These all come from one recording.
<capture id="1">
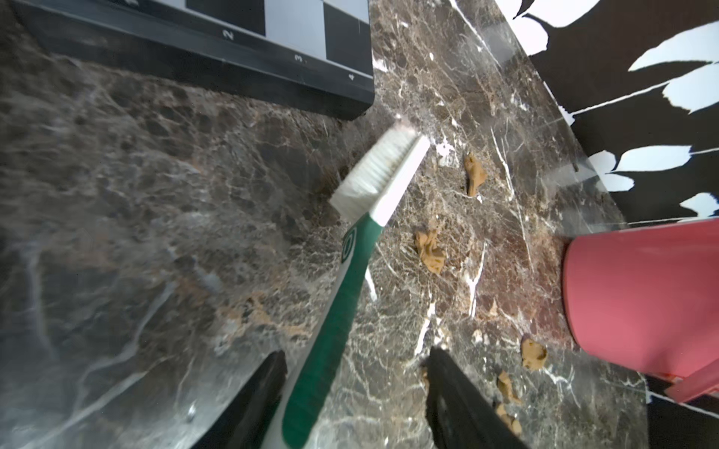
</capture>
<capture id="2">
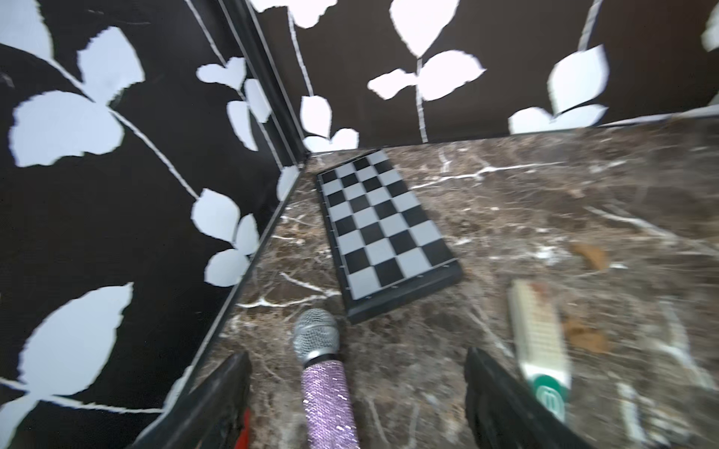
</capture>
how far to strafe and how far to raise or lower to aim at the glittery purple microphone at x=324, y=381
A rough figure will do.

3 centimetres to the left, then 14 centimetres down

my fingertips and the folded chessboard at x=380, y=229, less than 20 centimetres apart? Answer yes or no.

no

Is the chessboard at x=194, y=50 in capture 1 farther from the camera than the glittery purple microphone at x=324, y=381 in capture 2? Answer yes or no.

no

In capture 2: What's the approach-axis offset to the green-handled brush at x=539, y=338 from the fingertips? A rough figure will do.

9 centimetres

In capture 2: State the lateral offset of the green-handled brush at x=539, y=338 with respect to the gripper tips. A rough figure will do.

16 centimetres to the right

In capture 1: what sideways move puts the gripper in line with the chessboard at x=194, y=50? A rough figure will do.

6 centimetres to the left

